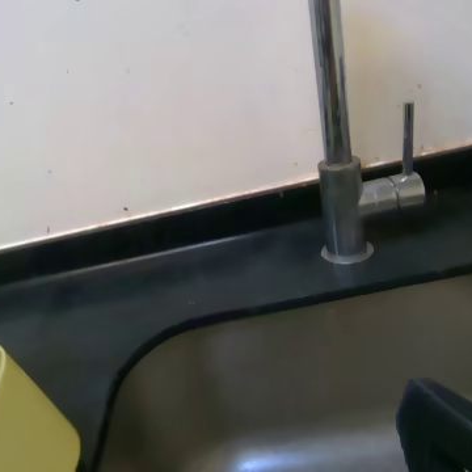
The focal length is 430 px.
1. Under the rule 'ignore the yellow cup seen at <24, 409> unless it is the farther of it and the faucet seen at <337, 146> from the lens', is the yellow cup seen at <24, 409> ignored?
yes
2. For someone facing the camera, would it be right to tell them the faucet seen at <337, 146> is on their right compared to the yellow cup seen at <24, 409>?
no
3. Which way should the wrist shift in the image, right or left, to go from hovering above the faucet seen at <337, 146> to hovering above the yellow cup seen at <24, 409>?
left
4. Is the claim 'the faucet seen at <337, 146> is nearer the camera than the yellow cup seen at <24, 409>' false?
yes
